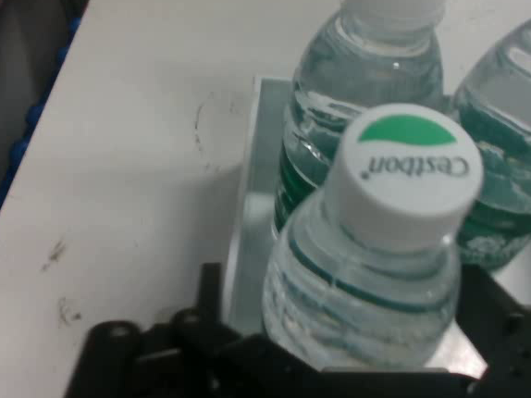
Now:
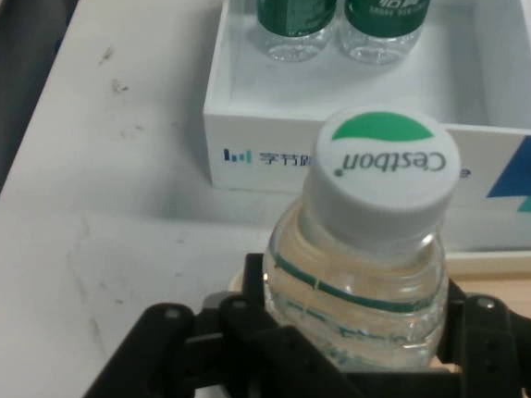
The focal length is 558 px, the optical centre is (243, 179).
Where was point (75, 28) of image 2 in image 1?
[14, 204]
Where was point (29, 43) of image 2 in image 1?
out of view
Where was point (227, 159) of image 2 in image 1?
out of view
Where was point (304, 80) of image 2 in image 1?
hidden
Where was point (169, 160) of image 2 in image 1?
out of view
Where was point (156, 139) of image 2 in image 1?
out of view
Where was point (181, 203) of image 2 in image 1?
out of view
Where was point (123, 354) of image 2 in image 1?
on the gripper
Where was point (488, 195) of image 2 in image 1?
out of view
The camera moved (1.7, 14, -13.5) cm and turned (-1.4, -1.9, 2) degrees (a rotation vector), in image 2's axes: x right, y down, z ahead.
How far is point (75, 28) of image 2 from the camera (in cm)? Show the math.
Match in image 1: (14, 204)
Lens distortion: small
Without the rotation = (14, 204) rotated by (1.4, 1.9, -2) degrees = (36, 198)
Disparity in y = 198 - 28 = 170 px
Pixels from centre = 198 - 179 = 19 px
Depth = (focal length · move down - pixels from centre · move ahead) / disparity = (558 · 14 - 19 · (-13.5)) / 170 = (7812 - (-256.5)) / 170 = 8068.5 / 170 = 47.5 cm
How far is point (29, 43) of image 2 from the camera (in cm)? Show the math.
Match in image 1: out of view, so can't triangulate
Depth ≈ 85.1 cm
